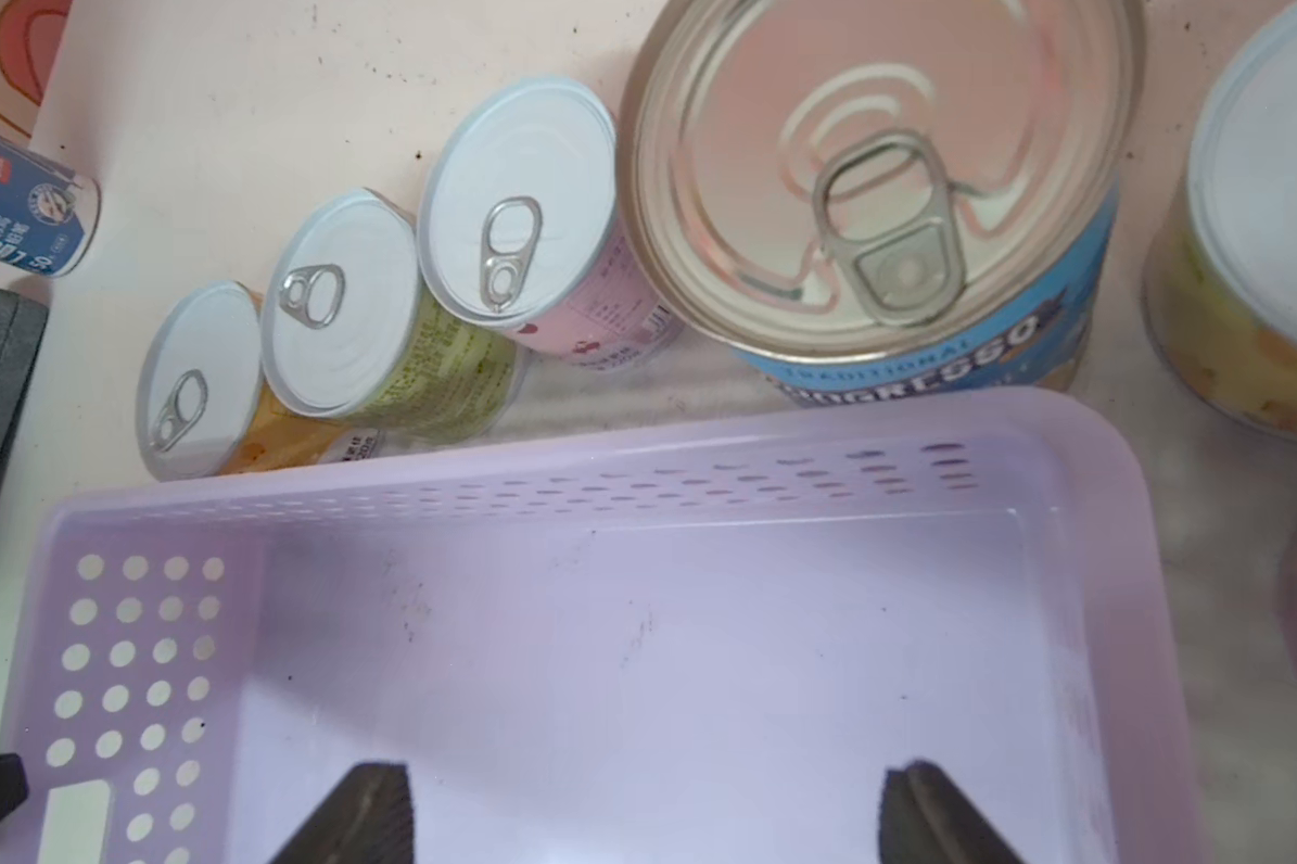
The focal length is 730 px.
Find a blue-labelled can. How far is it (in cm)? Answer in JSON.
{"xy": [885, 78], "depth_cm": 13.0}
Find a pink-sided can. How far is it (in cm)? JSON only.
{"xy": [523, 245], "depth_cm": 22.1}
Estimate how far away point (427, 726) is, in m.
0.272
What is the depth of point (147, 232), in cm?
44.1
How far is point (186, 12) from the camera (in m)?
0.478
